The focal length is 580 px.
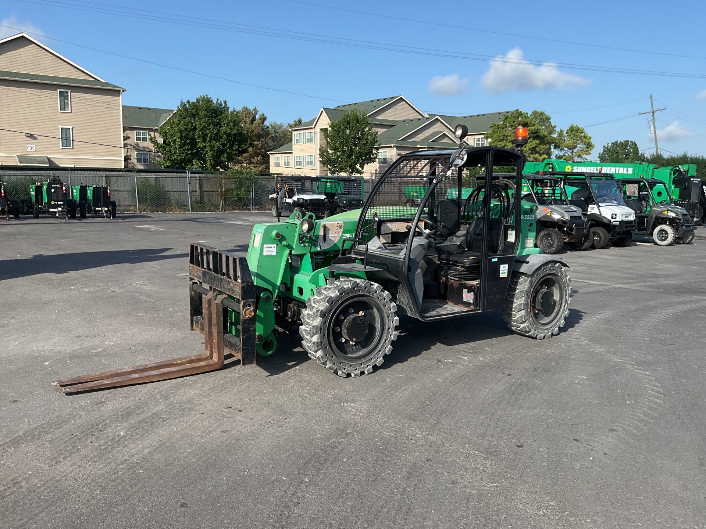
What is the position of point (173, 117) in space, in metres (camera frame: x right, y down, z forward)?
(-16.50, -13.53, 53.62)

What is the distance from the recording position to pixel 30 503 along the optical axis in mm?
3498

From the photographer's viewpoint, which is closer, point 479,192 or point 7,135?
point 479,192

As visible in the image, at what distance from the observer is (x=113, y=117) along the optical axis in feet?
139

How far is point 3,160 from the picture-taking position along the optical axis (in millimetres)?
38938

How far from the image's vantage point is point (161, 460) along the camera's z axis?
4.04m

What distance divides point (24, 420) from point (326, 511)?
8.90 ft

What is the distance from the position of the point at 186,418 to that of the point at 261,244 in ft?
6.25

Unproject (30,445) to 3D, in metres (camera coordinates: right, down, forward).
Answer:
(-2.33, 1.31, 4.23)

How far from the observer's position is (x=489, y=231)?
21.3ft

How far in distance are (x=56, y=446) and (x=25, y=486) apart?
56 cm

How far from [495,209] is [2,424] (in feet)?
17.2

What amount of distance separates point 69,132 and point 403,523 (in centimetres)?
4370

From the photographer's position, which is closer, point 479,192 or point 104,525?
point 104,525

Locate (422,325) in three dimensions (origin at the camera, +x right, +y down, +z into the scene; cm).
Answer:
(92, 82, 779)

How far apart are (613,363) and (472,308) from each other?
1655 mm

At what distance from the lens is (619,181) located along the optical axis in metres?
20.5

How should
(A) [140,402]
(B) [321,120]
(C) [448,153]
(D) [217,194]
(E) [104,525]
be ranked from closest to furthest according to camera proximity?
(E) [104,525] < (A) [140,402] < (C) [448,153] < (D) [217,194] < (B) [321,120]

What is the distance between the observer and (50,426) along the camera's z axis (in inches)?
178

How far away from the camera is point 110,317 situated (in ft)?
26.4

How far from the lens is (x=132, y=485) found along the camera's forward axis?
372 centimetres

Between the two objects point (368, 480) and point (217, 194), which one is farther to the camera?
point (217, 194)

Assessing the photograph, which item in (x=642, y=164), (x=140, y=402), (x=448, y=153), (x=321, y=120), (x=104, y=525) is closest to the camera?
(x=104, y=525)
